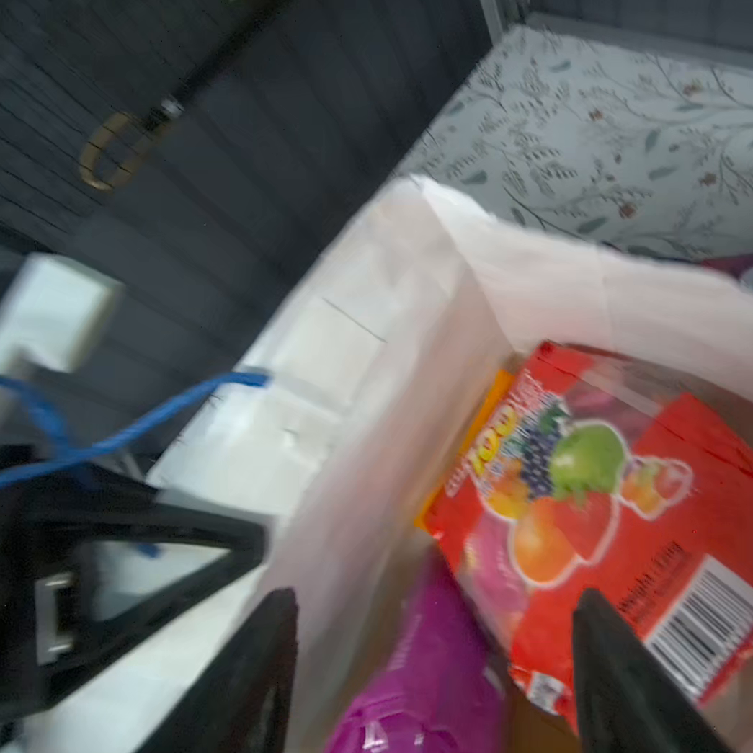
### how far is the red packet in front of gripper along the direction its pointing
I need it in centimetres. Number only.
9

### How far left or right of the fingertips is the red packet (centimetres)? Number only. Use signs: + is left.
-9

